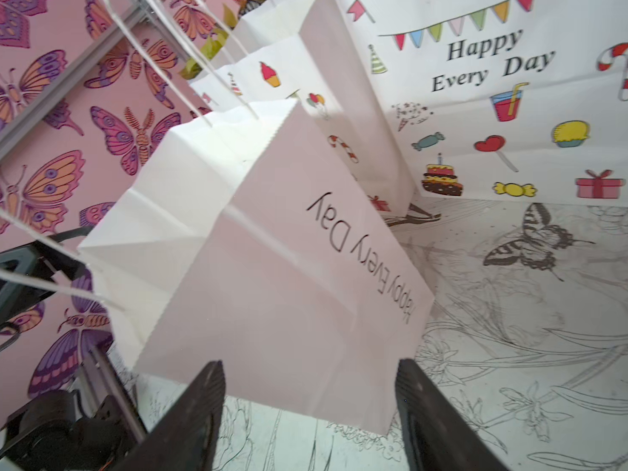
Question: Current distance from fingertips to the paper bag near (249, 262), in cm?
Answer: 6.9 centimeters.

